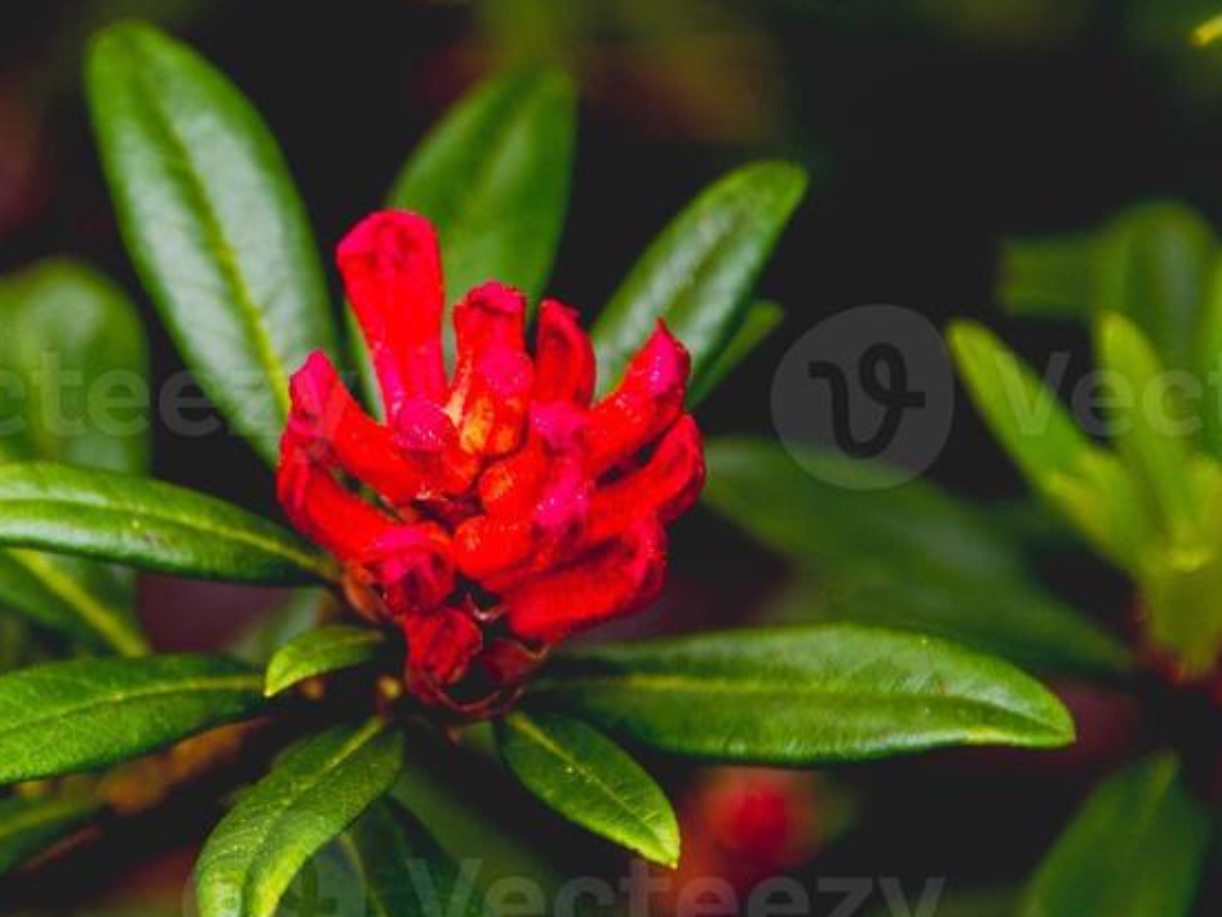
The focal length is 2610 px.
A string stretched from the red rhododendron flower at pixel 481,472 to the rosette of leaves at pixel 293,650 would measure 1.4 cm.
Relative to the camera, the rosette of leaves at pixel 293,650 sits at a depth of 14.0 cm.
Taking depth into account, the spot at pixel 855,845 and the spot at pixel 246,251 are 7.8 cm apart.
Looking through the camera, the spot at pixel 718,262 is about 16.0 cm away.
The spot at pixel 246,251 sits 16.6 cm from the camera.
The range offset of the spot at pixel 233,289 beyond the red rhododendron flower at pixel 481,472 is 2.5 cm.
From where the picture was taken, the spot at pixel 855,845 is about 21.0 cm away.
